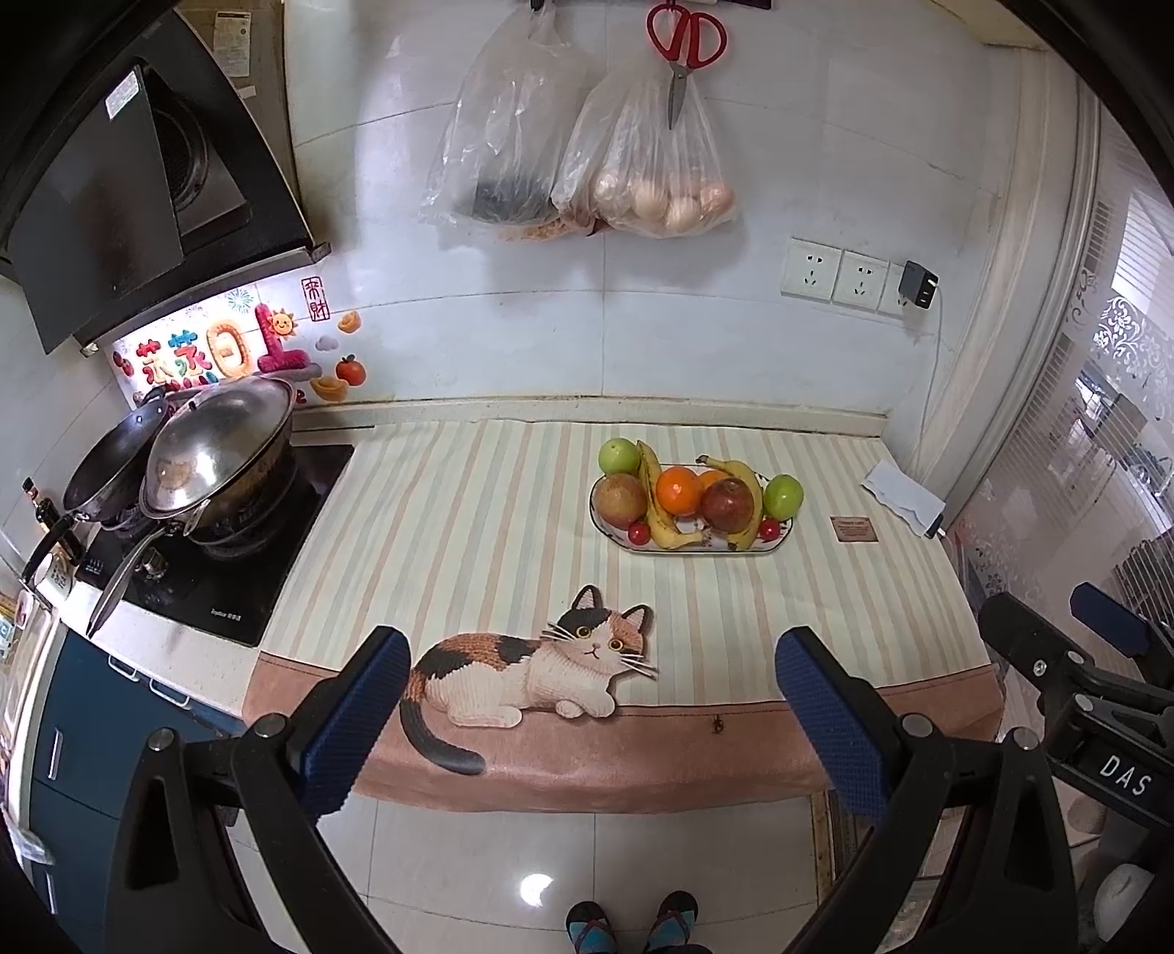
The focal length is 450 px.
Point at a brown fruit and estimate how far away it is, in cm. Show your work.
Pixel: (621, 501)
Endpoints: (605, 477), (635, 521)
Apparent span = sqrt((635 - 605)^2 + (521 - 477)^2) = 53 px
Actual span: about 6.6 cm
Distance = focal length * actual span / apparent span = 450 * 6.6 / 53 = 56.0 cm
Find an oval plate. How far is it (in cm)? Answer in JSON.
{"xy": [715, 548], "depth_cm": 55.9}
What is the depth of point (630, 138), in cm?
38.3
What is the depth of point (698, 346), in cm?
67.2
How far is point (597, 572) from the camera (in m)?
0.554
